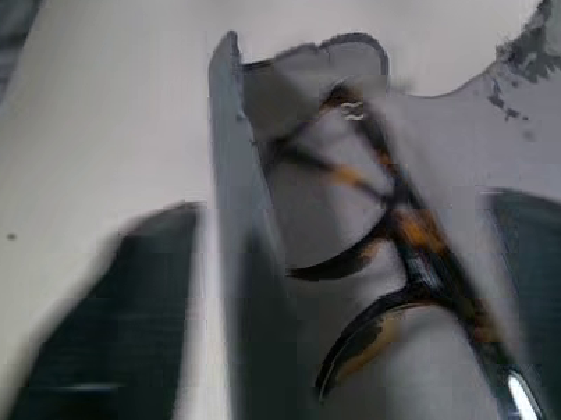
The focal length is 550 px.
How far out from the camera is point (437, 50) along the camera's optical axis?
0.201m

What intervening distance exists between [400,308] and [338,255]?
0.022m

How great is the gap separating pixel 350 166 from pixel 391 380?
0.222 ft

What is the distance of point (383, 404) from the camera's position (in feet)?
0.421

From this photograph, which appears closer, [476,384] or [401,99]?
[476,384]

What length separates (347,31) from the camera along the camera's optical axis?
0.213 meters

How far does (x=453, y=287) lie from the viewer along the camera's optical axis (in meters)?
0.144

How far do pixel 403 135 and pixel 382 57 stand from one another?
3.3 centimetres

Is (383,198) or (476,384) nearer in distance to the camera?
(476,384)

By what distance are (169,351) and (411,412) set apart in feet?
0.242

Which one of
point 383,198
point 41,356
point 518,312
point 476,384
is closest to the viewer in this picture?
point 41,356

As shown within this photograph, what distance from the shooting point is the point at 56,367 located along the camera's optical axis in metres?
0.064

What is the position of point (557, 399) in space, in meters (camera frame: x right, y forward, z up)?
(0.038, 0.076, -0.026)

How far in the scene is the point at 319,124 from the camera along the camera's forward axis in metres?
0.183

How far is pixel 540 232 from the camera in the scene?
0.273 ft

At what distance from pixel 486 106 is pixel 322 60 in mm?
55

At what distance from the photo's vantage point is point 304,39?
8.34 inches

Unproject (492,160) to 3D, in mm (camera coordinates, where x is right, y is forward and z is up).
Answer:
(64, 164, 15)

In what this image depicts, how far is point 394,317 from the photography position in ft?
0.463

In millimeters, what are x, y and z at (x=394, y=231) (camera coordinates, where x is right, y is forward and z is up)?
(32, 157, -6)

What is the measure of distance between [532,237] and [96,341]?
0.211 feet

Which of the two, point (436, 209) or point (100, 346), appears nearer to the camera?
point (100, 346)

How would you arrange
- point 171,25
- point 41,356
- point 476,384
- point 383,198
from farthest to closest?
1. point 171,25
2. point 383,198
3. point 476,384
4. point 41,356
